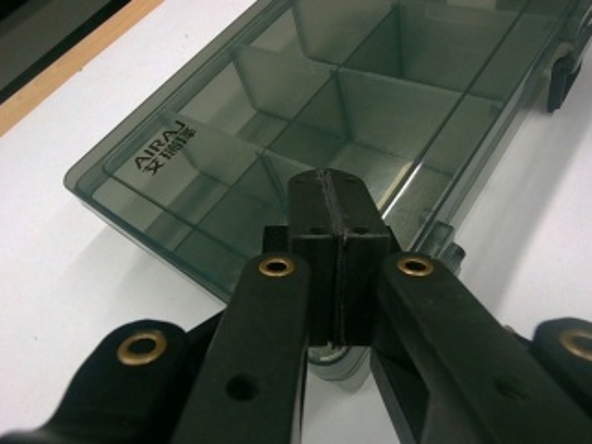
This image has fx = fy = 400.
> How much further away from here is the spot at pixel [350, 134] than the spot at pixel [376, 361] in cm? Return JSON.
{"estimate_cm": 10.2}
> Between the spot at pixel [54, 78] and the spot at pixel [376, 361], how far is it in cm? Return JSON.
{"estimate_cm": 40.3}
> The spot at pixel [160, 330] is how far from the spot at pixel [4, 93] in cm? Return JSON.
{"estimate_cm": 174.8}
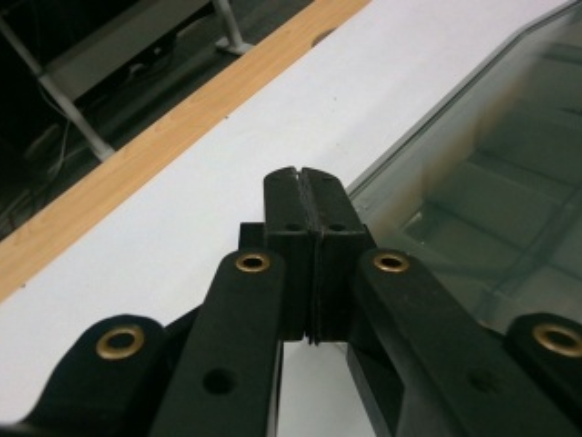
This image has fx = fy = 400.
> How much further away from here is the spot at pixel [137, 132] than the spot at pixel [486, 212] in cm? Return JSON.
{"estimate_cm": 139.9}
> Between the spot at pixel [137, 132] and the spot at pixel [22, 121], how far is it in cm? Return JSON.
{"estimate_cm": 41.8}
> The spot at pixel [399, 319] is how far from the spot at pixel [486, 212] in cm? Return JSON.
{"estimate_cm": 17.2}
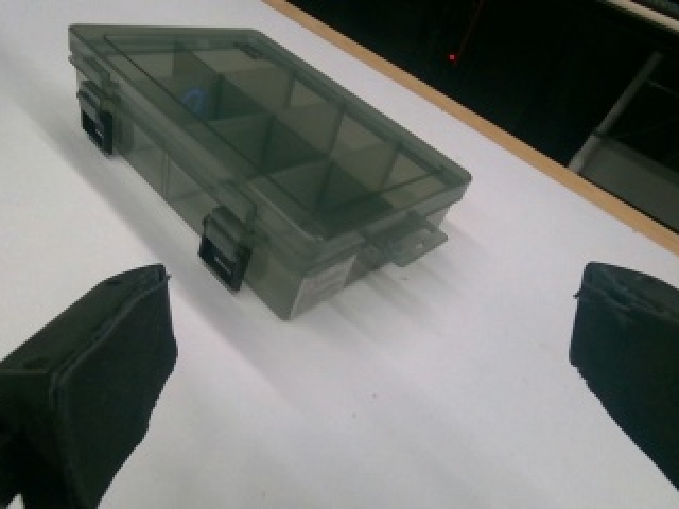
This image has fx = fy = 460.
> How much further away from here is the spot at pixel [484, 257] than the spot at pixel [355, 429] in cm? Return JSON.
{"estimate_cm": 11.1}
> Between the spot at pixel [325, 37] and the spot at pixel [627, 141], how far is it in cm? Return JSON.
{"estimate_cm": 133.9}
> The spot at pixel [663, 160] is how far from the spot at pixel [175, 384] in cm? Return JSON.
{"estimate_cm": 183.7}
